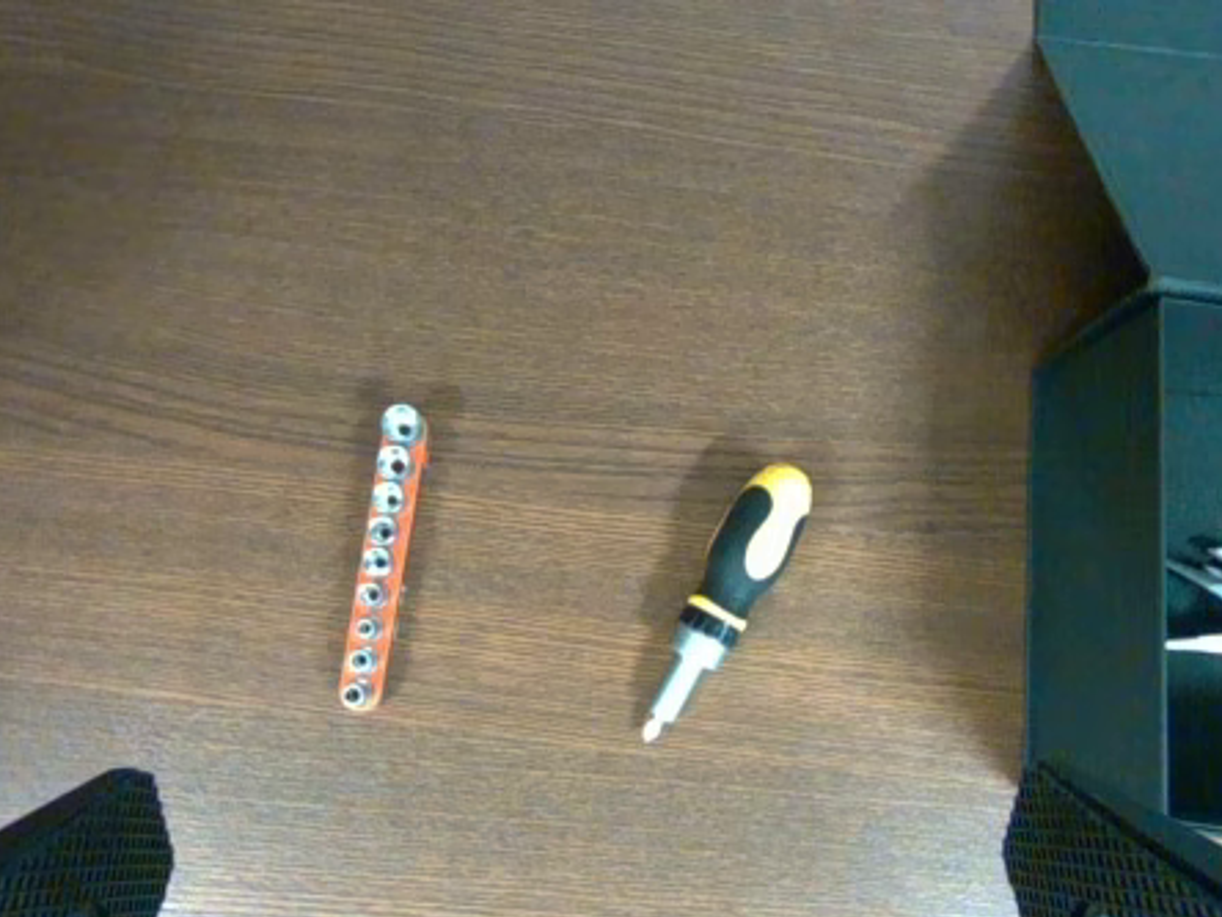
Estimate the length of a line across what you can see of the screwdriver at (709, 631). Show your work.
True size ≈ 11.9 cm
Edge pixels: (656, 738), (792, 467)
Apparent size = √((792 − 656)² + (738 − 467)²) = 303 px
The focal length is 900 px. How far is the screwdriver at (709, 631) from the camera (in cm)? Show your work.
Distance = focal length × true size ÷ apparent size = 900 × 11.9 ÷ 303 = 35.3 cm
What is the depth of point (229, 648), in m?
0.36
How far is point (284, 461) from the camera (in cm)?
37.2
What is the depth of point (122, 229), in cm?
39.0
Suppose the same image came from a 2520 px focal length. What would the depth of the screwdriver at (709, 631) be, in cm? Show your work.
Distance = focal length × true size ÷ apparent size = 2520 × 11.9 ÷ 303 = 99.0 cm
